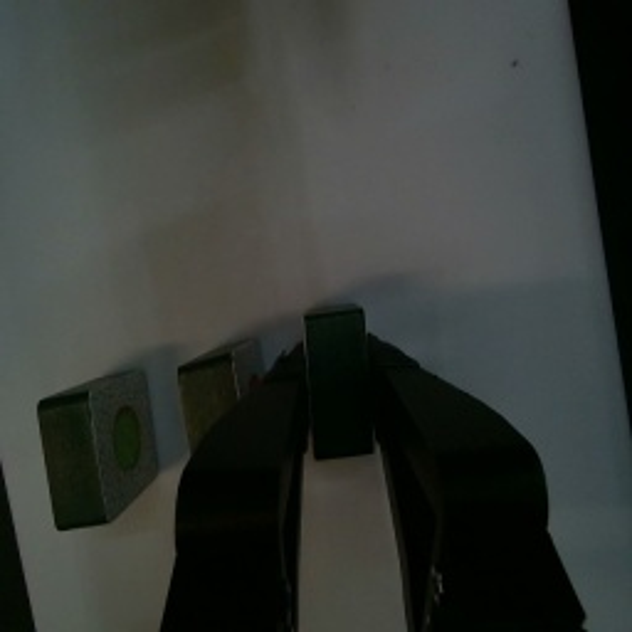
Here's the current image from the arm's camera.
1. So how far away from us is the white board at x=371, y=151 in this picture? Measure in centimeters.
~16.0 cm
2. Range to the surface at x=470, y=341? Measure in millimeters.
~160 mm
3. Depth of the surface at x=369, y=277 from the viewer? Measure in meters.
~0.162 m
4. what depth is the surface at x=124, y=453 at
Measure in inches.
~6.0 in
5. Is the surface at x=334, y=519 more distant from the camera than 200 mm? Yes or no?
no
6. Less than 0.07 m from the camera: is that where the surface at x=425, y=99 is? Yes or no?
no
